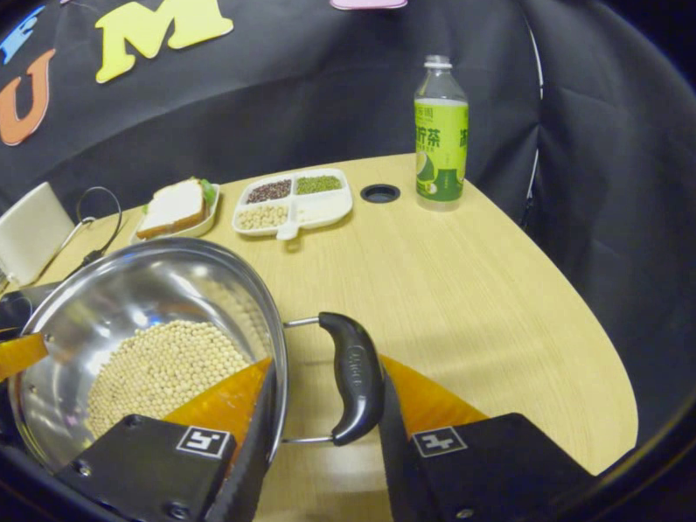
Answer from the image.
* **3D dist point 306,432 to point 449,305 (centimetres):** 15.5
* **d(point 110,155, point 382,58) (centimetres):** 69.3
* **point 327,387 observed depth (centimetres):** 17.9
* **true distance point 352,73 to point 499,102 (centimetres):** 35.6
* **depth difference (point 499,102 farther than point 306,432) (centimetres):** 34.8
* **point 382,58 depth (centimetres):** 45.3
* **point 352,73 depth estimate (centimetres):** 47.6
